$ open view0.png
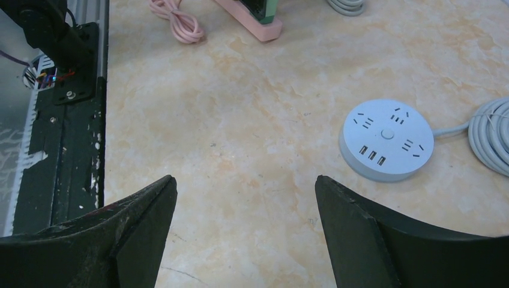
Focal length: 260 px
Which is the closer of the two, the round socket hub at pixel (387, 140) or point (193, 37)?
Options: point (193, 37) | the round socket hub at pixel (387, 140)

the round socket hub at pixel (387, 140)

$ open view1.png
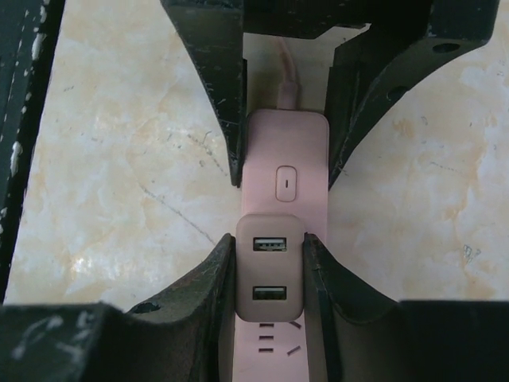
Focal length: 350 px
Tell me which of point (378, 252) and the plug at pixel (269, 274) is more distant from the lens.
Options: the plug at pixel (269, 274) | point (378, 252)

point (378, 252)

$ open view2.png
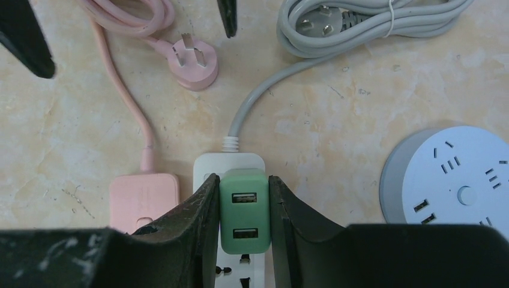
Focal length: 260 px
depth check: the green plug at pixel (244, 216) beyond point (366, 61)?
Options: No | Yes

No

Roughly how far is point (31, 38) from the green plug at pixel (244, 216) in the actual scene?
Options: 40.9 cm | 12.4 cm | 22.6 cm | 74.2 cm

12.4 cm

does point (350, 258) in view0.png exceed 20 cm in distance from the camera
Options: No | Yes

No

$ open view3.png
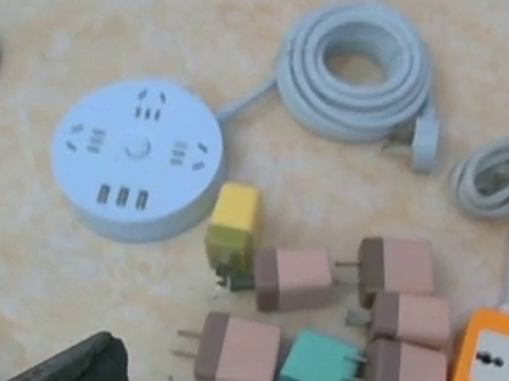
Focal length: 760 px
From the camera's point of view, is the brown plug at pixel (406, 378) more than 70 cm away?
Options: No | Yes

No

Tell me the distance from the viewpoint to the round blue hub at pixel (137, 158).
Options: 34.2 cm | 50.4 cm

50.4 cm

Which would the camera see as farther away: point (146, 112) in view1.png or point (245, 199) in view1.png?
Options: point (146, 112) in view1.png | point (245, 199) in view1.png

point (146, 112) in view1.png

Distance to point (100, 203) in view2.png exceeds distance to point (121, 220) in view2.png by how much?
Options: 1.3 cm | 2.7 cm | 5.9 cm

2.7 cm

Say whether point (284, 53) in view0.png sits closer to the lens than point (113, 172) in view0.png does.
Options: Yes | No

No

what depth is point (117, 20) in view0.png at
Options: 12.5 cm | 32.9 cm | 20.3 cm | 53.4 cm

53.4 cm

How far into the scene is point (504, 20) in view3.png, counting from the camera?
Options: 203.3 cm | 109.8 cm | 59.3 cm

59.3 cm

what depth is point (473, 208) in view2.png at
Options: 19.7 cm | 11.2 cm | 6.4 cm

19.7 cm

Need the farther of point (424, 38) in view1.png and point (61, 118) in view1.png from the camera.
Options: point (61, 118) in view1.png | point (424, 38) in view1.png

point (61, 118) in view1.png

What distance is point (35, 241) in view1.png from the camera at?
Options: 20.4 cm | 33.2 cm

20.4 cm

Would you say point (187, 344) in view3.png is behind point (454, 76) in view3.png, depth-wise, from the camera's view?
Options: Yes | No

No

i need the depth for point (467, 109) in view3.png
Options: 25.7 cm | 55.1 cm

55.1 cm

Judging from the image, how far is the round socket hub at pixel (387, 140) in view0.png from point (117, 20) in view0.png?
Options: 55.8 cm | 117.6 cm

55.8 cm

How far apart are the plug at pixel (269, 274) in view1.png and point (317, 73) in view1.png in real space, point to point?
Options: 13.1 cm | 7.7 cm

13.1 cm

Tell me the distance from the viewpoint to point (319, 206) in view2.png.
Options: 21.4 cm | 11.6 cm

21.4 cm

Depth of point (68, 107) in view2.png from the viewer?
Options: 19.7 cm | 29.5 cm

19.7 cm

